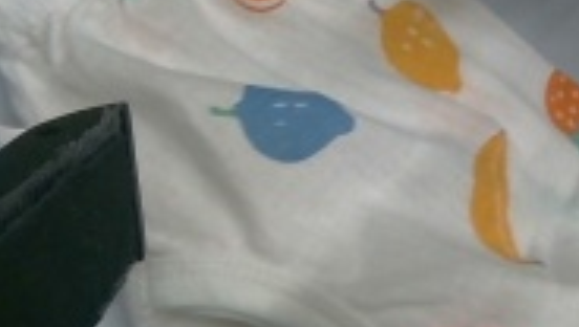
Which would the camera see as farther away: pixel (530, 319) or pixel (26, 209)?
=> Pixel (530, 319)
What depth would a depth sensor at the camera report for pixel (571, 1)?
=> Around 25.8 centimeters
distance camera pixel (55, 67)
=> Around 17.8 centimeters
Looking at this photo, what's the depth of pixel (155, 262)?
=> Around 16.5 centimeters
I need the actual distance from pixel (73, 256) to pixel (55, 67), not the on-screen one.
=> Around 11.2 centimeters
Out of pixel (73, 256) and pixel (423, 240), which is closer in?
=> Pixel (73, 256)
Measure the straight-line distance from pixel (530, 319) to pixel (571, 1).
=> Around 14.3 centimeters
